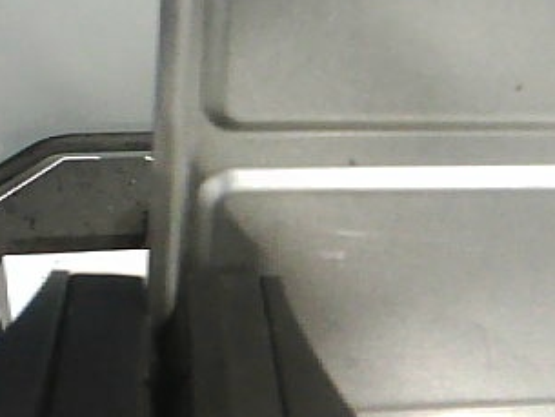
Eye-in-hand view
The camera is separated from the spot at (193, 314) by 10.8 cm.
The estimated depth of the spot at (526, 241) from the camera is 16.6 cm.
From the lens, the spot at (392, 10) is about 14.9 cm away.
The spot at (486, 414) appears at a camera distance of 17.0 cm.
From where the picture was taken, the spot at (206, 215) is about 14.5 cm away.
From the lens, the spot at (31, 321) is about 10.1 cm away.
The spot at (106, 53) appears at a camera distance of 101.2 cm.
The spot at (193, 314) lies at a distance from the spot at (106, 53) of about 94.3 cm.
